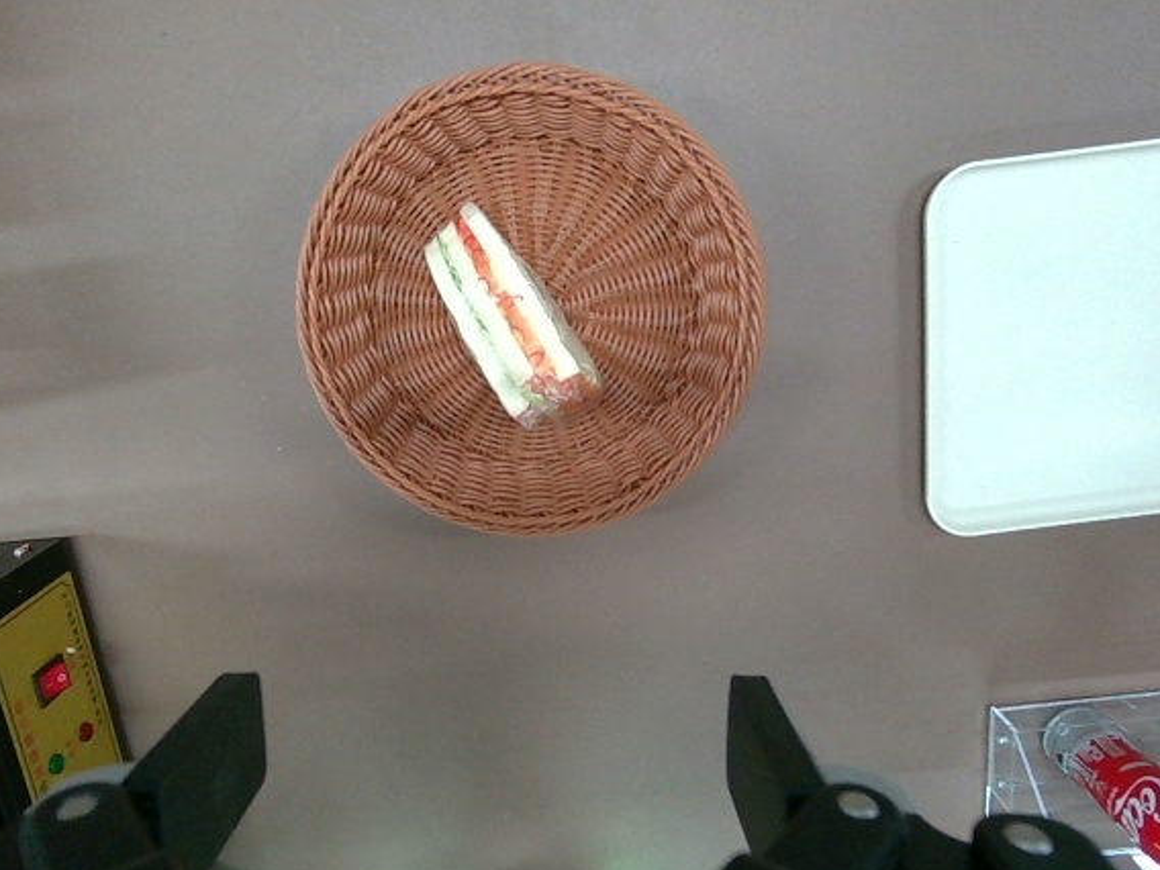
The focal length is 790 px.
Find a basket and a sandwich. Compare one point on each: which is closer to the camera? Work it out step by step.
Basket: pixel (372, 219), depth ≈ 51.0 cm
Sandwich: pixel (509, 321), depth ≈ 45.2 cm
Comparison: 45.2 < 51.0
Closer: sandwich
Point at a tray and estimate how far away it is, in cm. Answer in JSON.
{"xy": [1067, 342], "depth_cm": 55.5}
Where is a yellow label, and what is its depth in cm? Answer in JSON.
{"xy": [25, 691], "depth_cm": 52.4}
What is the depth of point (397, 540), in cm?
59.1
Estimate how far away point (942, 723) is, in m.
0.635
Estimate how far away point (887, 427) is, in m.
0.571
